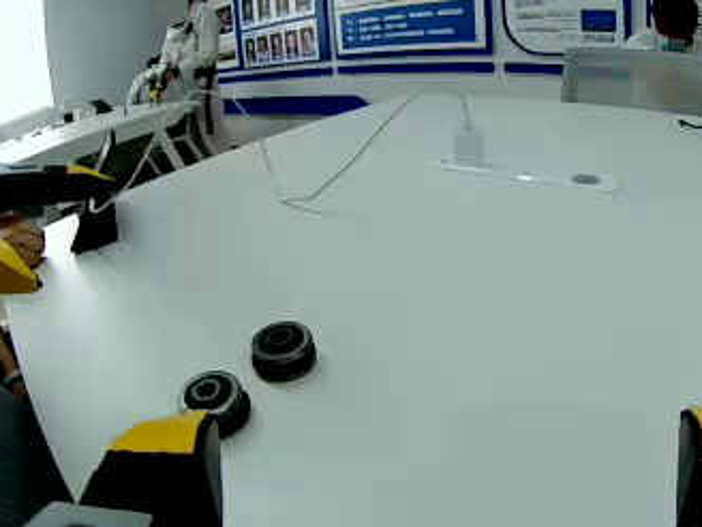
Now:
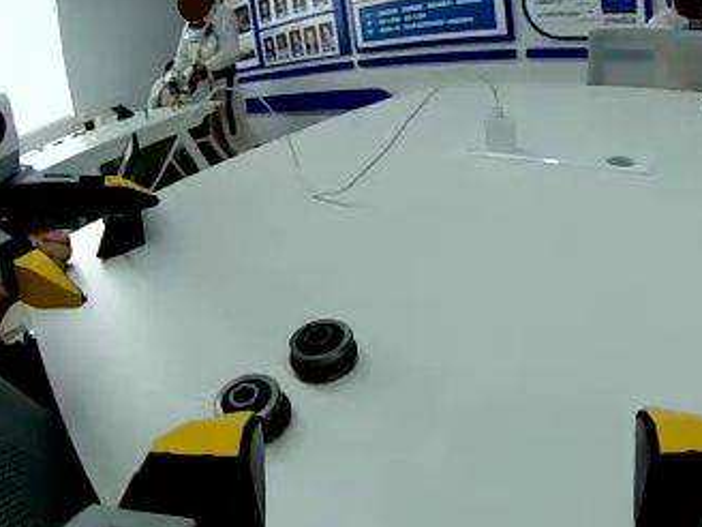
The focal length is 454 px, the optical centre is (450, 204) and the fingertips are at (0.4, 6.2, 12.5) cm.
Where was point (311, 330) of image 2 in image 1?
[272, 332]
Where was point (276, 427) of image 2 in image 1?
[234, 424]
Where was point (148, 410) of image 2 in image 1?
[115, 405]
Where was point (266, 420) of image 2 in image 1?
[222, 418]
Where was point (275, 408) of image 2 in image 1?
[234, 405]
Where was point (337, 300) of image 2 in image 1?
[303, 304]
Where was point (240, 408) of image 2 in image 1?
[201, 403]
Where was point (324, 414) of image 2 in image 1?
[283, 413]
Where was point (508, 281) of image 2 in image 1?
[467, 292]
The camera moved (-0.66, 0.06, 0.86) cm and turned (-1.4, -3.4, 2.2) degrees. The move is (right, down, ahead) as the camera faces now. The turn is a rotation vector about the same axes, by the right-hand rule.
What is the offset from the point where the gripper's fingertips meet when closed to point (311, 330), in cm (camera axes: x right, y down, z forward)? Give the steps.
Match in image 1: (272, 332)
Lens distortion: too large to triangulate
Estimated depth ≈ 26.9 cm
Right of the camera ≈ -8.7 cm
Down from the camera ≈ 7.9 cm
Offset = (right, down, depth) - fingertips = (-8.7, 7.9, 26.9) - (0.4, 6.2, 12.5) = (-9.1, 1.7, 14.4) cm
Between the fingers? no
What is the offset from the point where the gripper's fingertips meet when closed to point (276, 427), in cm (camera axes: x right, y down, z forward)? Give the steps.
Match in image 1: (234, 424)
Lens distortion: too large to triangulate
Estimated depth ≈ 20.9 cm
Right of the camera ≈ -9.3 cm
Down from the camera ≈ 11.9 cm
Offset = (right, down, depth) - fingertips = (-9.3, 11.9, 20.9) - (0.4, 6.2, 12.5) = (-9.7, 5.7, 8.4) cm
Between the fingers? no
